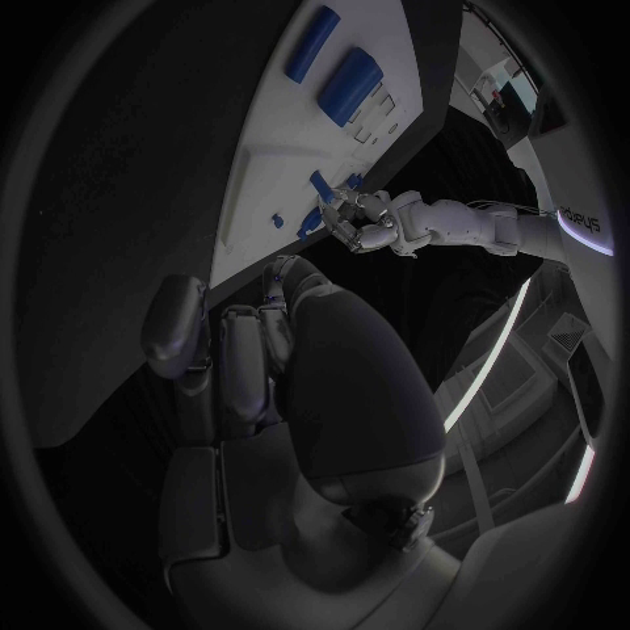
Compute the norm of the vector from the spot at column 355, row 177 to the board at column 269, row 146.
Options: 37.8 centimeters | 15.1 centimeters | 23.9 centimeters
23.9 centimeters
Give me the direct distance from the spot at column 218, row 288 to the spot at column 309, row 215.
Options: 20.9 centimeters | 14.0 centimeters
20.9 centimeters
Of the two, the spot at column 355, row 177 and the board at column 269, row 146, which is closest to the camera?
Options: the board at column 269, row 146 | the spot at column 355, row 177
the board at column 269, row 146
